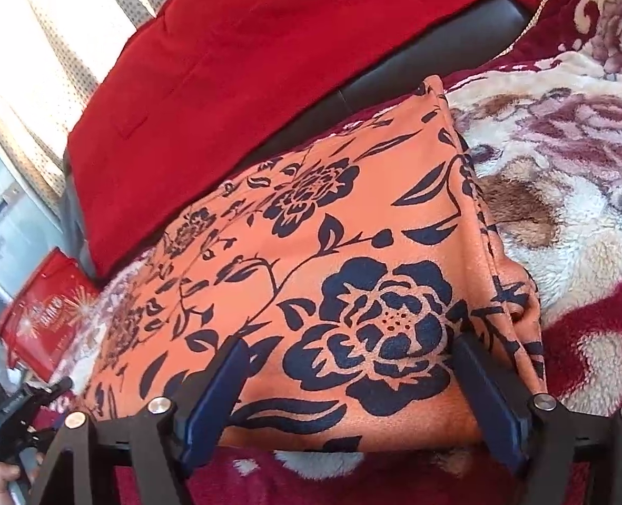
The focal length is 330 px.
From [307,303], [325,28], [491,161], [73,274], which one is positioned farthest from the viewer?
[73,274]

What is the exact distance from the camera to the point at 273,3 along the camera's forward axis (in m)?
0.43

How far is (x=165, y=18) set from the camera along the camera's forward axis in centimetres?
53.0

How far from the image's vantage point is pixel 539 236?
11.7 cm

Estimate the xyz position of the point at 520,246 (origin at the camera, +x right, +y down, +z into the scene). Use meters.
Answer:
(0.092, -0.002, 0.121)

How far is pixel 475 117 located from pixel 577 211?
14.0 cm

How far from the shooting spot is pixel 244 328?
0.15m

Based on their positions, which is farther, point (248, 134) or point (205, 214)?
point (248, 134)

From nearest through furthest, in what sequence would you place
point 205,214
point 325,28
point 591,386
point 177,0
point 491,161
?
point 591,386 → point 491,161 → point 205,214 → point 325,28 → point 177,0

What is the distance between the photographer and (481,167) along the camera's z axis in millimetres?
173

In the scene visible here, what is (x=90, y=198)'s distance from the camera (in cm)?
76.5

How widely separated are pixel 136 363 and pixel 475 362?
0.21 m

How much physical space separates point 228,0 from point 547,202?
62.7cm

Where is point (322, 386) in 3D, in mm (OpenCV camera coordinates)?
(3, 50, 113)

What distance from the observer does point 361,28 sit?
0.39 m

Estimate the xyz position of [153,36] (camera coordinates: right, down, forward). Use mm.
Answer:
(-377, -483, 553)

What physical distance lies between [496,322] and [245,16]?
60.2 cm

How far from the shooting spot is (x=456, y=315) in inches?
4.15

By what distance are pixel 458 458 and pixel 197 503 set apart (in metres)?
0.14

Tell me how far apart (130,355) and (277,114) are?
0.41 meters

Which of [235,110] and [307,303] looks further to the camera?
[235,110]

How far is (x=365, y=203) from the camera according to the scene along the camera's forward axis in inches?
6.53

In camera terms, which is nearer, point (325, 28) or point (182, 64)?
point (325, 28)
